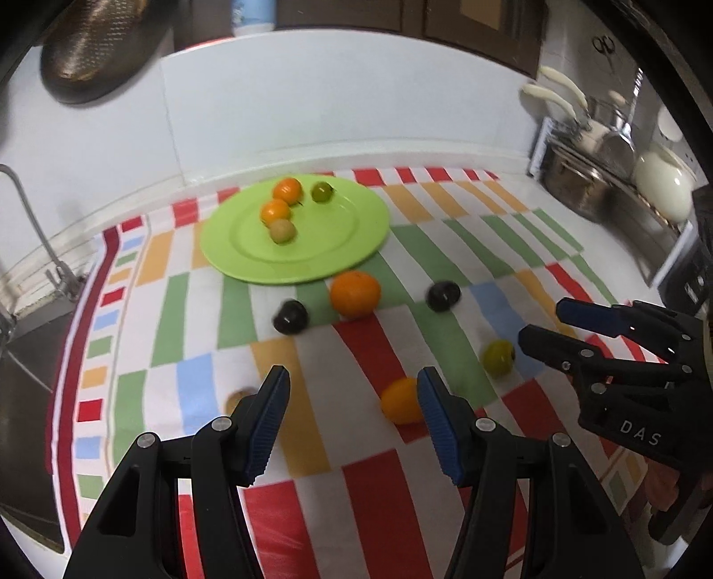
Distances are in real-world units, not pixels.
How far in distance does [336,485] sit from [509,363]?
15.0 cm

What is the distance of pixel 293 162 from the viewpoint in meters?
0.358

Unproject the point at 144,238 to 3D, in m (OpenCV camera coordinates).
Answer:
(-0.307, -0.095, 0.309)

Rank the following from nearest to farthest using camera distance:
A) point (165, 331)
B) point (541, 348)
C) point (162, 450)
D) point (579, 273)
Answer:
point (162, 450) → point (541, 348) → point (165, 331) → point (579, 273)

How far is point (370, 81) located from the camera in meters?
0.305

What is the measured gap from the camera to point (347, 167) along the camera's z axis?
0.391 metres

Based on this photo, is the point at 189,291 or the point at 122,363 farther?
the point at 189,291

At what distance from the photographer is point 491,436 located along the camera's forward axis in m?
0.067

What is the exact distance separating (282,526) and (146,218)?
417 millimetres

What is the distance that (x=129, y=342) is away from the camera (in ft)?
0.651

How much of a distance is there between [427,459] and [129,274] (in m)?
0.374

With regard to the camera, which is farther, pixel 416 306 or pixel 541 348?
pixel 416 306

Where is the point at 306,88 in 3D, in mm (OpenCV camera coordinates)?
(-64, -295, 288)

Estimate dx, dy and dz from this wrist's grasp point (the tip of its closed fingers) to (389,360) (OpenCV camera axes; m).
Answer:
(0.027, 0.009, 0.072)

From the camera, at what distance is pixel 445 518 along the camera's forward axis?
0.126 m

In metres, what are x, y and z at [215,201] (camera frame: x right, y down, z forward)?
(-0.197, -0.145, 0.339)

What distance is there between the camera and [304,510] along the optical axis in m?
0.130

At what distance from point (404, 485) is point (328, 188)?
0.328m

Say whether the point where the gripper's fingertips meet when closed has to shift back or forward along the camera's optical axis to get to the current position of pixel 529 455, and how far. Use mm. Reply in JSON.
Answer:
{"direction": "back", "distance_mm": 69}

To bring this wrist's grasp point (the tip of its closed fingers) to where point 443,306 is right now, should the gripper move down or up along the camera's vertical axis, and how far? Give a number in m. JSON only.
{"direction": "up", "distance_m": 0.031}

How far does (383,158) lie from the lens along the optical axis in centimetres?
39.9

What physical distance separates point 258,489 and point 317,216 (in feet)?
0.951

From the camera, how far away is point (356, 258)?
25.1 cm

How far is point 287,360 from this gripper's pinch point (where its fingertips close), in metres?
0.086

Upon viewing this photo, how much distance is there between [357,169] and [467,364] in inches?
13.26

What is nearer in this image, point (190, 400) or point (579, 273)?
point (190, 400)

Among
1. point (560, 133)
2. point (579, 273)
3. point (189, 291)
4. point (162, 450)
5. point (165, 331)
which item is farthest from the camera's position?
point (560, 133)
